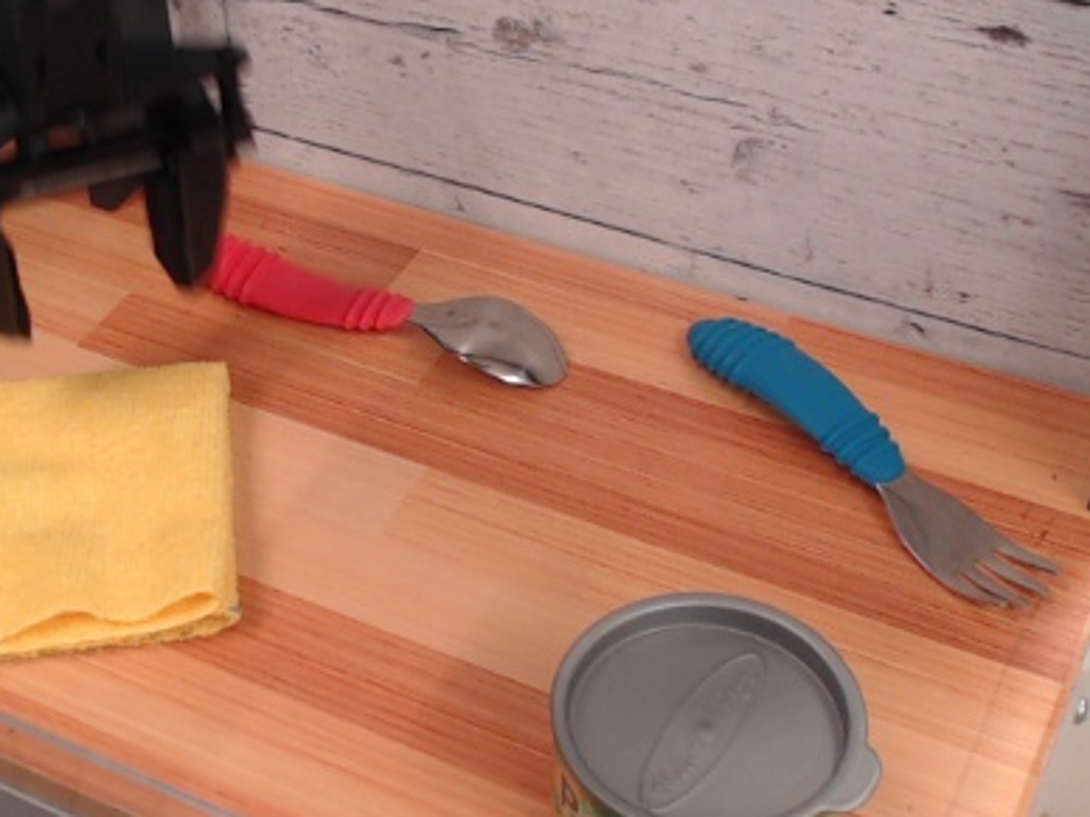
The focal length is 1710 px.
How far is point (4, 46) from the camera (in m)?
0.442
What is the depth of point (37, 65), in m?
0.439
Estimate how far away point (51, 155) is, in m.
0.466
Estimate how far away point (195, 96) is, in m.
0.478
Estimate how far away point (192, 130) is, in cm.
47.3
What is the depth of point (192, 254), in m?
0.500
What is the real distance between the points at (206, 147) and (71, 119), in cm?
4.1
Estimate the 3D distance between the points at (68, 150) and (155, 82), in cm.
3.1
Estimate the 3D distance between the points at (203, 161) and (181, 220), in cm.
2.2
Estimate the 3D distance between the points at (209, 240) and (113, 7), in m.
0.080
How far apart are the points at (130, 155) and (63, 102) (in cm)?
3.2
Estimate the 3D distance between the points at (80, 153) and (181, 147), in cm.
2.7
